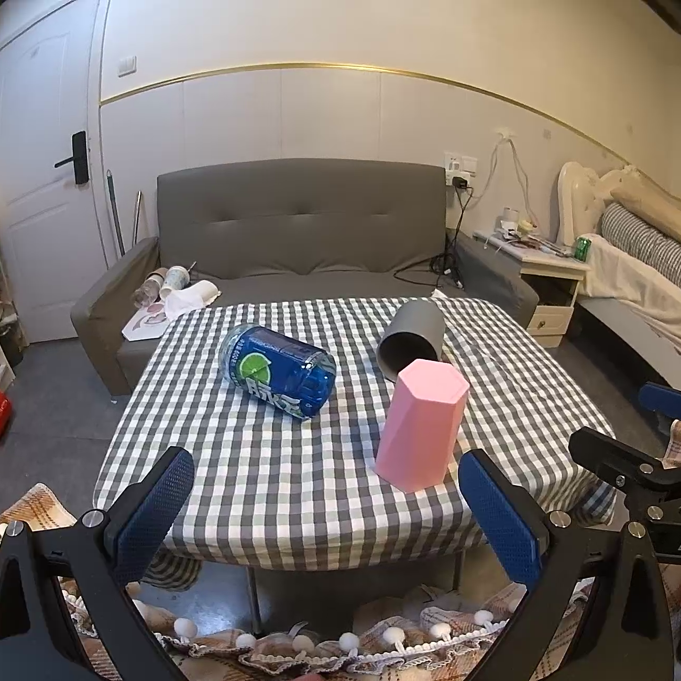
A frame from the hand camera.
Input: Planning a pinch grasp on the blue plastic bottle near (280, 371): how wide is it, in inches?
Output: About 2.7 inches.
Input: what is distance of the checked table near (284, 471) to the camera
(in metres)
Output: About 0.267 metres.
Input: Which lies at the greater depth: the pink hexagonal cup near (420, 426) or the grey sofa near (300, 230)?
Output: The grey sofa.
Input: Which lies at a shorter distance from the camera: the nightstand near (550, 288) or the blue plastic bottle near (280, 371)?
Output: The blue plastic bottle.
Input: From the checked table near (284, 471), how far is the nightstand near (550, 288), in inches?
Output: About 64.4 inches.
